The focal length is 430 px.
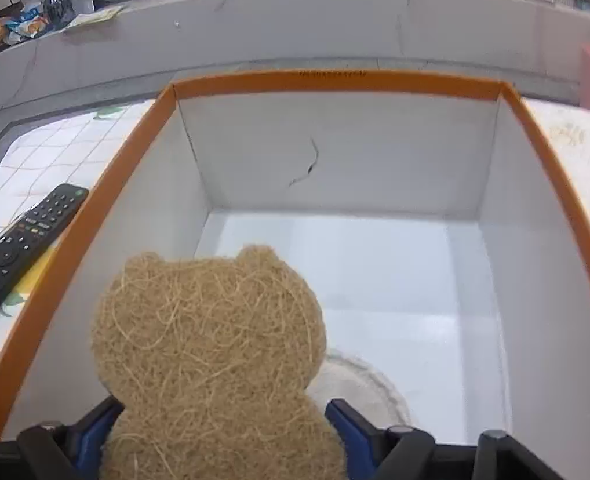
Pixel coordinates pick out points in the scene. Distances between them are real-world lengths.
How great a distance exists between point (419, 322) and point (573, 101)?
147.2 centimetres

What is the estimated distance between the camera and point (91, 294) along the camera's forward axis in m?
0.182

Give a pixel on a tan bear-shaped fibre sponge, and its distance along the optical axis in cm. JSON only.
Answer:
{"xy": [211, 371], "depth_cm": 10.3}

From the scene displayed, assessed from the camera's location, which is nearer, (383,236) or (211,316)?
(211,316)

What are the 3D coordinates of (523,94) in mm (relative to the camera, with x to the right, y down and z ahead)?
(784, -511, 1273)

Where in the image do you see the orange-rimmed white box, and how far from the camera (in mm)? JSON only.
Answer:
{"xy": [547, 280], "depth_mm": 181}

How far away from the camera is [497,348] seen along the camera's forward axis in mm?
232

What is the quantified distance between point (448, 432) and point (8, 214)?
42.5cm

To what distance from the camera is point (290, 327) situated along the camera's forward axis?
0.112 meters

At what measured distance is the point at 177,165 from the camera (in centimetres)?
26.3

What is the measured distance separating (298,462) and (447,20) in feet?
5.188

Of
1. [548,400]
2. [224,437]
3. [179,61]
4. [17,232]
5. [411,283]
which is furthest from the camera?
[179,61]

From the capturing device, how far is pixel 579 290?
0.150 meters

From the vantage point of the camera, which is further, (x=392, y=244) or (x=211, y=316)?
(x=392, y=244)

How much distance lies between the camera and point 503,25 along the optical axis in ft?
4.224

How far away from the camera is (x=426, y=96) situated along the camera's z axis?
0.801 ft

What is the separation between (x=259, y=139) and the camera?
0.278m

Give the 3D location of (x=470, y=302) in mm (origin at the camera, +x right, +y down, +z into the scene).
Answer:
(112, 36, 257)

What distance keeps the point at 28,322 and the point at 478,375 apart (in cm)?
22.7
